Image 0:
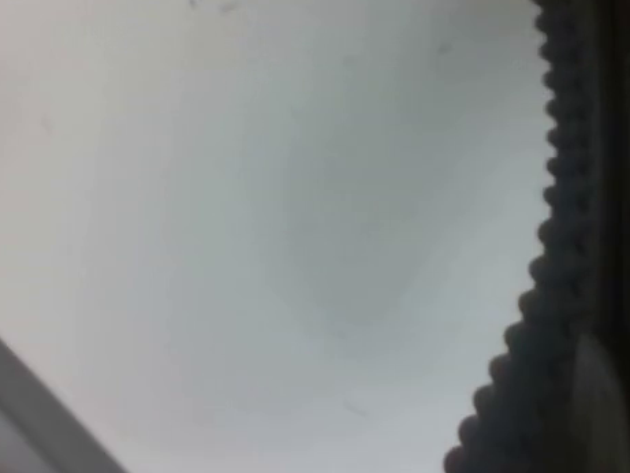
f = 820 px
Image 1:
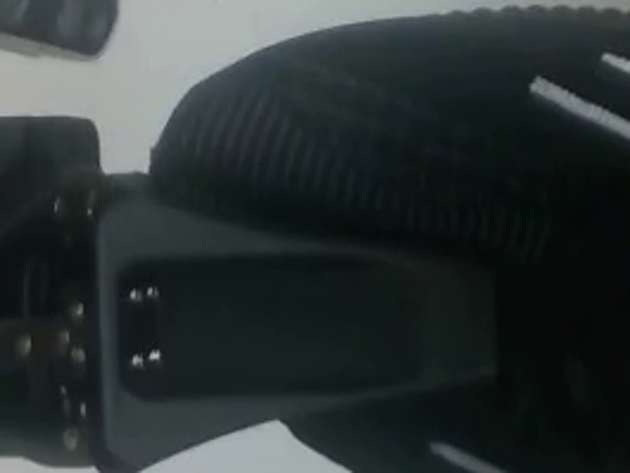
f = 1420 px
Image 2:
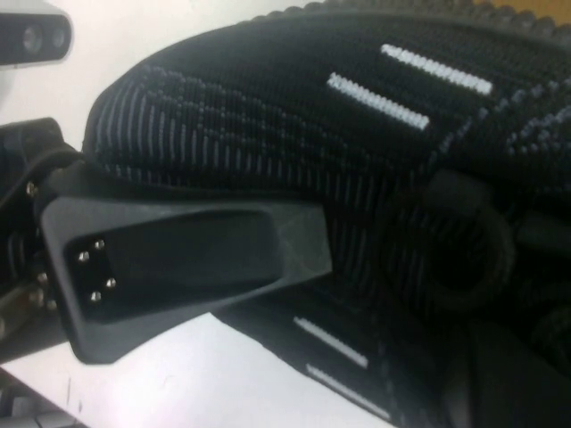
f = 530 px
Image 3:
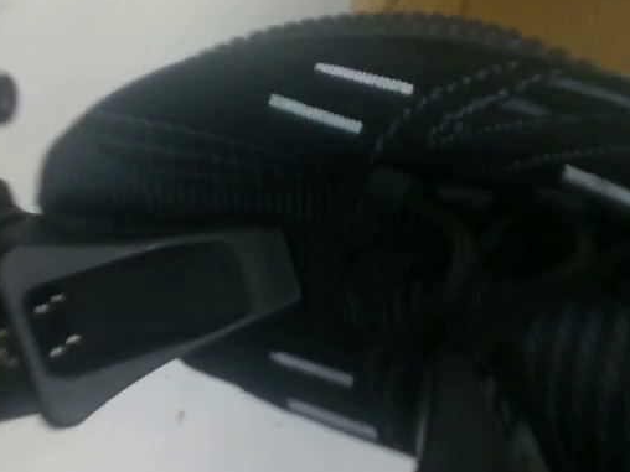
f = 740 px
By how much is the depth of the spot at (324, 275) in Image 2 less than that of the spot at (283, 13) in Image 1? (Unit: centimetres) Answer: 53.9 centimeters
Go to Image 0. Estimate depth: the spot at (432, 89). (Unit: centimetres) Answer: roughly 25.4 centimeters
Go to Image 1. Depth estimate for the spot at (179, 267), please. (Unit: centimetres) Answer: roughly 26.1 centimeters
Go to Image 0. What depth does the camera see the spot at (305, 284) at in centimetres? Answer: roughly 26.6 centimeters
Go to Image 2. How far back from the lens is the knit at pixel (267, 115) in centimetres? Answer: roughly 13.3 centimeters
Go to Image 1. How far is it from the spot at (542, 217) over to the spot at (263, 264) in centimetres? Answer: roughly 5.2 centimeters
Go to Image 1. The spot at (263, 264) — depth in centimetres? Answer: roughly 26.0 centimeters
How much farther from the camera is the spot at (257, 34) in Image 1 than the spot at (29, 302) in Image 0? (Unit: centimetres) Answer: 40.6 centimeters
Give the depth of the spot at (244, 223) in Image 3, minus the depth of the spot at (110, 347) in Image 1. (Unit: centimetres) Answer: -6.7 centimeters
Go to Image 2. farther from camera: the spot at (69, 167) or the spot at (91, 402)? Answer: the spot at (91, 402)
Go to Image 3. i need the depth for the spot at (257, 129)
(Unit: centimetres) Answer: roughly 18.0 centimeters
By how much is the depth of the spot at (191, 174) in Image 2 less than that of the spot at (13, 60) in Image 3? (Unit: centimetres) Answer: 53.0 centimeters
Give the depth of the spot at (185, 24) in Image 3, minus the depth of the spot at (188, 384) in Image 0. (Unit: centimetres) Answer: 31.2 centimeters
